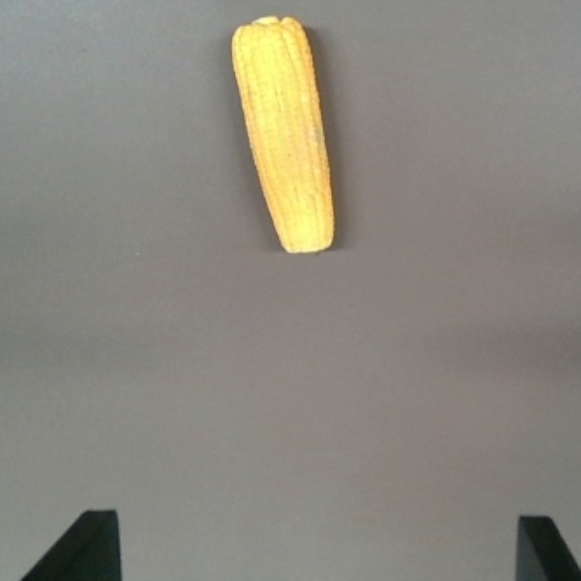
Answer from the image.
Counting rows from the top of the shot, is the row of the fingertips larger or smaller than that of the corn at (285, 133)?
The row number is larger for the fingertips.
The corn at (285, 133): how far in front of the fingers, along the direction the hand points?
It's 28.6 centimeters.
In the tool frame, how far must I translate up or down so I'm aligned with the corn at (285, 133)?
You'd move 12.5 centimeters up.
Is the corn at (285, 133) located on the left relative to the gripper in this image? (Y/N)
Y
